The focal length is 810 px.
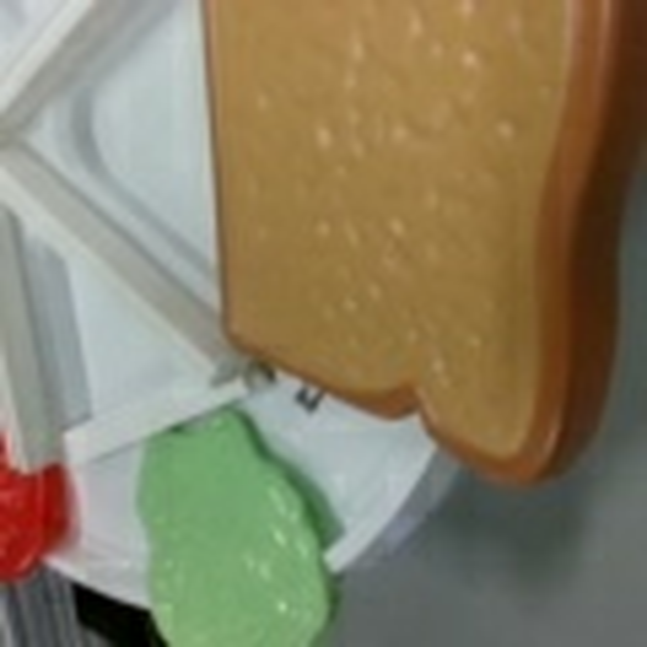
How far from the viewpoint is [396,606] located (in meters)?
0.312

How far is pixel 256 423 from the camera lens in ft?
0.637

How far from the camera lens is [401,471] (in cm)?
16.5

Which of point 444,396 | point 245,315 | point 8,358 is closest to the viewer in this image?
point 444,396

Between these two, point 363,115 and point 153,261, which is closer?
point 363,115

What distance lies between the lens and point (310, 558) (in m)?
0.184

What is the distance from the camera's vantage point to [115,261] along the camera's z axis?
0.583ft

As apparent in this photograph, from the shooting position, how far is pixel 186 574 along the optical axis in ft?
0.702

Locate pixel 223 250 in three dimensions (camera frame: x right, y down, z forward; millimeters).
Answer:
(-25, -20, 163)

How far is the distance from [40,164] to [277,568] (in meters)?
0.109

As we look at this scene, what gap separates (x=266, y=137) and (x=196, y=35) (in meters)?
0.035

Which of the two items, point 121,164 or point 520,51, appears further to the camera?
point 121,164

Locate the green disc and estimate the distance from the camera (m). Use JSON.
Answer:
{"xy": [234, 525], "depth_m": 0.199}

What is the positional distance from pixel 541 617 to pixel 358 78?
20.5cm

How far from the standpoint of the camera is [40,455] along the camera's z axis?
8.96 inches

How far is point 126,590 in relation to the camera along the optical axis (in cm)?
23.9

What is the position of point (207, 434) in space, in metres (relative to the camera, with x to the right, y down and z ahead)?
(-0.035, 0.021, 0.201)

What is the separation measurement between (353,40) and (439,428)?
61 mm
